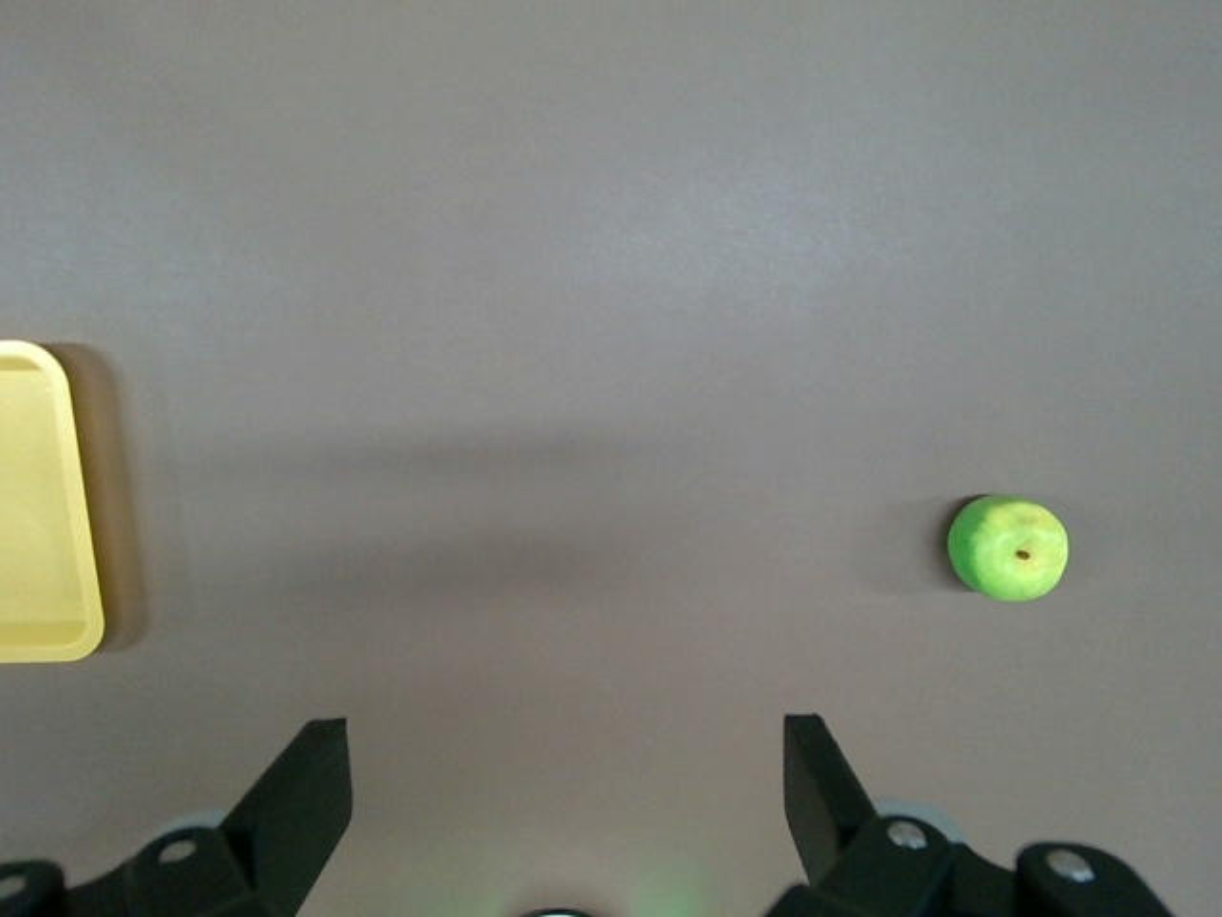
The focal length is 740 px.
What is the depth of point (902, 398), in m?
0.59
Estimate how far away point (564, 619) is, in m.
0.63
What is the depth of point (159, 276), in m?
0.58
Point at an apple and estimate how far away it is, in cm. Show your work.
Position in the image: (1007, 549)
Opposite edges: (1007, 495), (1007, 602)
Apparent span = 602 − 495 = 107 px
True span ≈ 8.0 cm
Distance = focal length × true span ÷ apparent span = 740 × 8.0 ÷ 107 = 55.3 cm
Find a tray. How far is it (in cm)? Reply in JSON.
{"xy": [37, 497], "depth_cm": 60.9}
